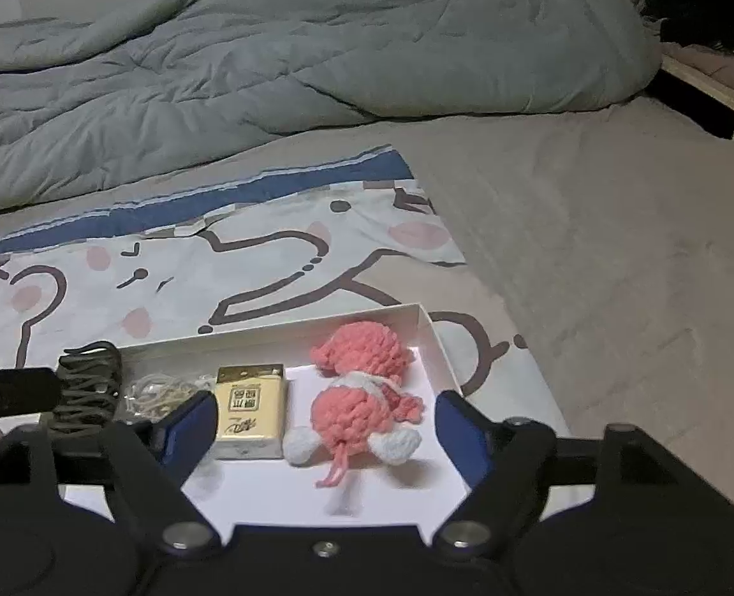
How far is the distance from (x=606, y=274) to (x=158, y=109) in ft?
2.223

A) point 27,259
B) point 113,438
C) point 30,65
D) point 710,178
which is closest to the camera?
point 113,438

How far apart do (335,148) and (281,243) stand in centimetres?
24.8

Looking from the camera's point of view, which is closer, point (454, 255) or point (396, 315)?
point (396, 315)

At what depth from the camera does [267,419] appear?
1.078ft

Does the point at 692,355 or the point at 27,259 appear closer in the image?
the point at 692,355

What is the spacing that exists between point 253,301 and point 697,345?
459 millimetres

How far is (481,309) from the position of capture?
40.2 centimetres

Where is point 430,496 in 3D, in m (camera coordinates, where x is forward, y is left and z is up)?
(0.309, -0.045, -0.138)

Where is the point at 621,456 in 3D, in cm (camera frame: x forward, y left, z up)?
(7.7, -4.8, -3.0)

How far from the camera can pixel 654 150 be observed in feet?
2.254

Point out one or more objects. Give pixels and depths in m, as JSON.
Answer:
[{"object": "crochet doll", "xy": [361, 390], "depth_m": 0.315}, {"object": "white box", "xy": [432, 333], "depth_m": 0.362}]

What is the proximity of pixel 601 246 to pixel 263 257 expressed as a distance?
0.395m

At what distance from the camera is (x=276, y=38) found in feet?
2.348

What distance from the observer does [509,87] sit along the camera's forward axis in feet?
2.479

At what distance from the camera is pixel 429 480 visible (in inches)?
12.49

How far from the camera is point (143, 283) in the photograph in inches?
18.73

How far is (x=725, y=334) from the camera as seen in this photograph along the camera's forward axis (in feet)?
1.348
